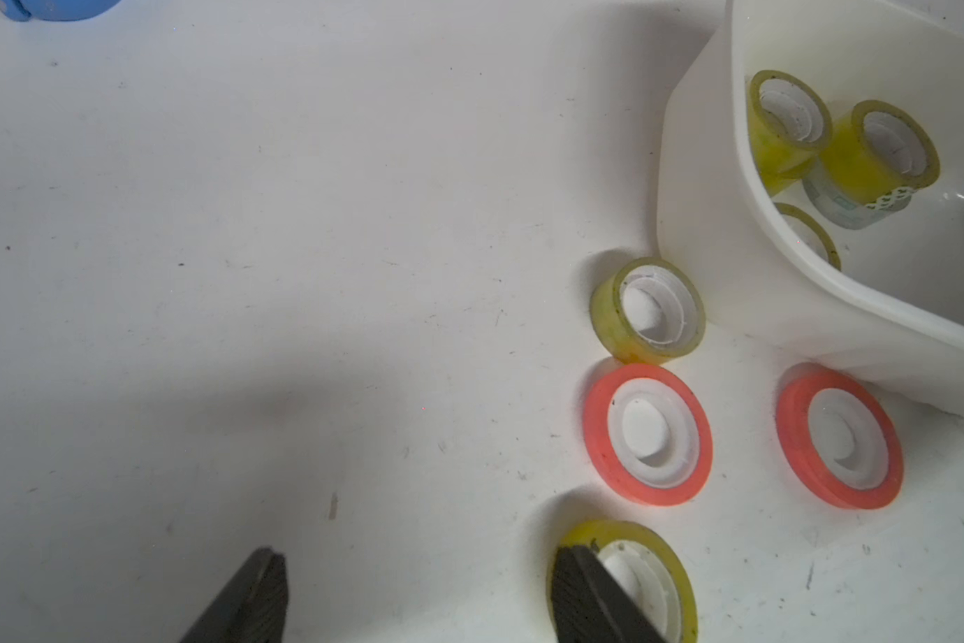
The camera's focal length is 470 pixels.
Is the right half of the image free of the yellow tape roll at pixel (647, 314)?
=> No
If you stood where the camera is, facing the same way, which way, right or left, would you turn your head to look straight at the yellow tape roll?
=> Right
